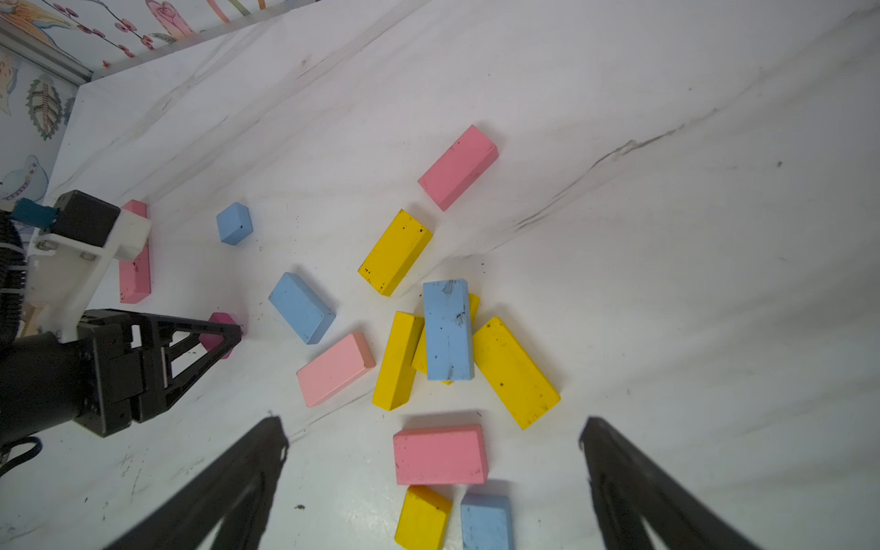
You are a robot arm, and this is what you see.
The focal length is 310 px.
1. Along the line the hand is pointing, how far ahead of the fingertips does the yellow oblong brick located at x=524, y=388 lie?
around 7.8 centimetres
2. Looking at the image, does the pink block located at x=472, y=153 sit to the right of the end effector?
yes
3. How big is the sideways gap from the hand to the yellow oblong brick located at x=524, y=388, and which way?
5.8 centimetres right
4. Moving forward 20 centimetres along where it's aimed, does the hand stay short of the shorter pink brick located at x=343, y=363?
no
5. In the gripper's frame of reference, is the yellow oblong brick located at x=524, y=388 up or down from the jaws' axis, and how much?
6.3 centimetres down
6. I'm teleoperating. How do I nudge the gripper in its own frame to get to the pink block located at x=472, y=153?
3.1 centimetres right; 5.3 centimetres up; 18.6 centimetres forward
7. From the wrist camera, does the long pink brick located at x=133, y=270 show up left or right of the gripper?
left
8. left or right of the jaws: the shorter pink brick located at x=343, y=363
left
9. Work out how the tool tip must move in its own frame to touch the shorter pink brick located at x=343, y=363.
6.8 centimetres left; 8.4 centimetres down; 11.9 centimetres forward
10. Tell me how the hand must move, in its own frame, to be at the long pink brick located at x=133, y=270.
34.3 centimetres left; 7.6 centimetres down; 24.7 centimetres forward
